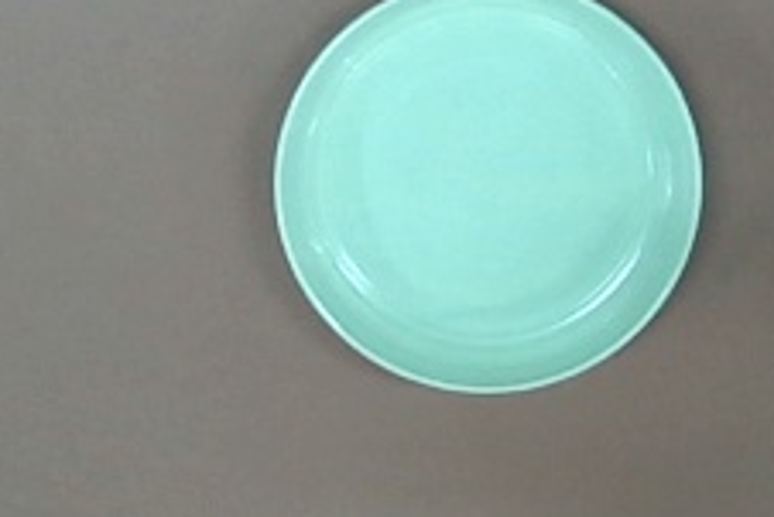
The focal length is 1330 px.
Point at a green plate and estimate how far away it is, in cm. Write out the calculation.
Location: (488, 186)
Opposite edges: (275, 184), (700, 184)
Size in pixels = 700 - 275 = 425 px
Real size ≈ 20.0 cm
Depth = focal length * real size / size in pixels = 1330 * 20.0 / 425 = 62.6 cm
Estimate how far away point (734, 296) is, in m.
0.661
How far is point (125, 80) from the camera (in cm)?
63.7
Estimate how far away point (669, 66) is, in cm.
64.0
